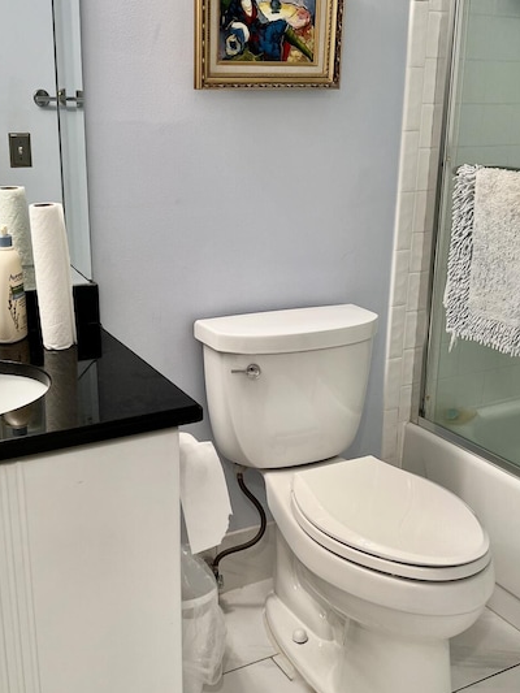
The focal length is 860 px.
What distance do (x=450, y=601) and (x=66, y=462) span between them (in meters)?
0.76

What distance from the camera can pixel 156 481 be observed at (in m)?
1.39

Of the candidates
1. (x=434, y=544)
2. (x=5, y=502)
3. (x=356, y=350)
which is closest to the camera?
(x=5, y=502)

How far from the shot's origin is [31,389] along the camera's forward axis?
1.51m

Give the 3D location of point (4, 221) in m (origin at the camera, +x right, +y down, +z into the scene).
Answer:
(-0.51, -0.25, 1.72)

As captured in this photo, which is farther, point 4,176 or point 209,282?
point 209,282

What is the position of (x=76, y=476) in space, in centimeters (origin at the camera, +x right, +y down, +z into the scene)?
(-28, 20, 131)

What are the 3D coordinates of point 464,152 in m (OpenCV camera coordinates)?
(0.50, -0.47, 2.12)

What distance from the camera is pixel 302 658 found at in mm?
1937

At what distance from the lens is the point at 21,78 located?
169 cm

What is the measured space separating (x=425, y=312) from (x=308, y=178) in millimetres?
515

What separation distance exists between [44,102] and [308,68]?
60cm

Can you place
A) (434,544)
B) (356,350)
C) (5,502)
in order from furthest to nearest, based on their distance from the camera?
(356,350)
(434,544)
(5,502)

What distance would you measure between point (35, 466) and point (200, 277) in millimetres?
815

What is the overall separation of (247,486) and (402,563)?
0.66 metres

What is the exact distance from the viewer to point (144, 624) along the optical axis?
1456mm

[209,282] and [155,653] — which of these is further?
[209,282]

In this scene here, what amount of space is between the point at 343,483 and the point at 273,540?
47 centimetres

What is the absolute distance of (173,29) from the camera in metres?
1.80

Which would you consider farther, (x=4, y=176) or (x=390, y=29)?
(x=390, y=29)

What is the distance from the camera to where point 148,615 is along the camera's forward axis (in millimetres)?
1456

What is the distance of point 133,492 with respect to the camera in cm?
137

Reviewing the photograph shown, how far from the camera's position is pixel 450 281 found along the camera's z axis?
211 cm
